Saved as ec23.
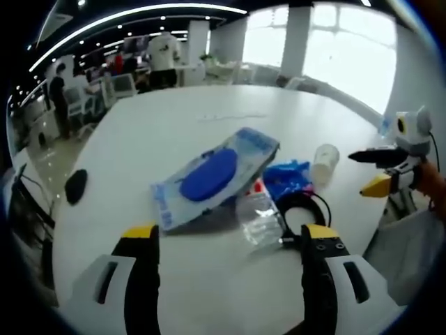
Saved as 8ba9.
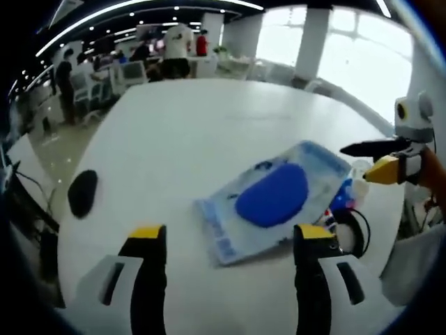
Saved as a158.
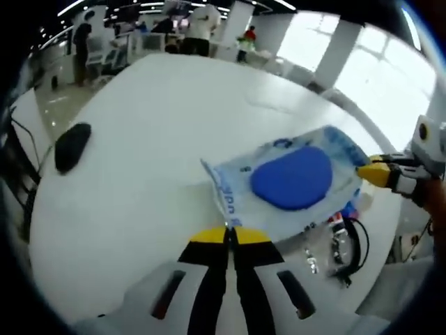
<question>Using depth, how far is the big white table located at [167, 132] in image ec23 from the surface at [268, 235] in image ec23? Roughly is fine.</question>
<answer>375 millimetres.</answer>
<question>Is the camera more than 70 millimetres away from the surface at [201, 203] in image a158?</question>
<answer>Yes.</answer>
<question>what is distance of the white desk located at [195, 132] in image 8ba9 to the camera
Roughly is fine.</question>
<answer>351 millimetres.</answer>
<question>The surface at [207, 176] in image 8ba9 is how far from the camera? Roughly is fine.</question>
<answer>256 millimetres.</answer>
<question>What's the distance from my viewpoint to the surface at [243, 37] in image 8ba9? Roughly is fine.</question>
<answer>3669 millimetres.</answer>
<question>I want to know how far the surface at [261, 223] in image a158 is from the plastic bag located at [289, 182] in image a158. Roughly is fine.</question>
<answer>56 millimetres.</answer>
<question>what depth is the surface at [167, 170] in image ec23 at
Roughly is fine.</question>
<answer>290 millimetres.</answer>
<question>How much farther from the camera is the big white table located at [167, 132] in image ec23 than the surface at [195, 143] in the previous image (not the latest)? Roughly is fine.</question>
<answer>88 millimetres.</answer>
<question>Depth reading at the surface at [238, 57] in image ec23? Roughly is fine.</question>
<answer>3843 millimetres.</answer>
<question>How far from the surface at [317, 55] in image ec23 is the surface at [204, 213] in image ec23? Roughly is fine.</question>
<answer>3023 millimetres.</answer>
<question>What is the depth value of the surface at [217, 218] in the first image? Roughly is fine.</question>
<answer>221 millimetres.</answer>
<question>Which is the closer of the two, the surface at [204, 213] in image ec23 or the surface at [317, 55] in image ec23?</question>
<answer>The surface at [204, 213] in image ec23.</answer>
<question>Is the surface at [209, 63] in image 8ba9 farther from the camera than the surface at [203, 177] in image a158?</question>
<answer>Yes.</answer>
